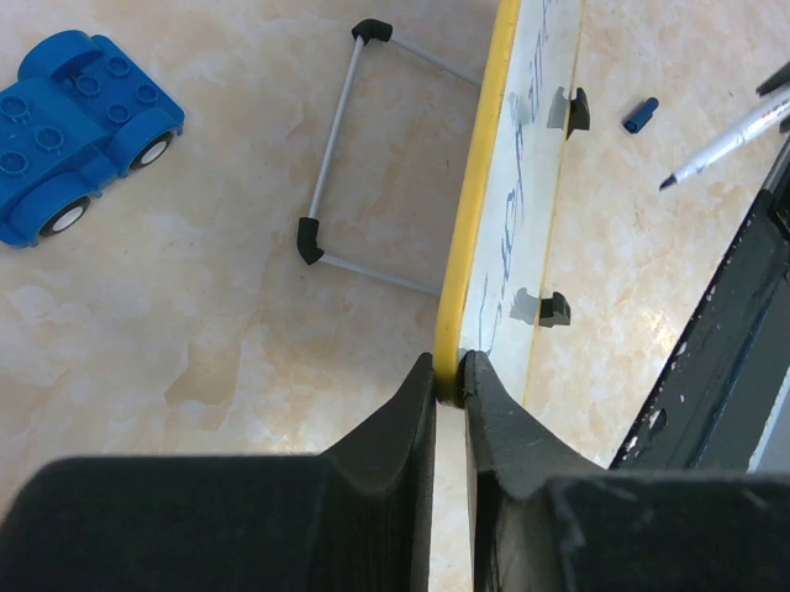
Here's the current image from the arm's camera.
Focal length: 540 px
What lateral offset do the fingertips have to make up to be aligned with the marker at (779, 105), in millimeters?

Right 126 mm

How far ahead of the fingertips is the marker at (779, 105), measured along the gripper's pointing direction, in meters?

Around 0.106 m

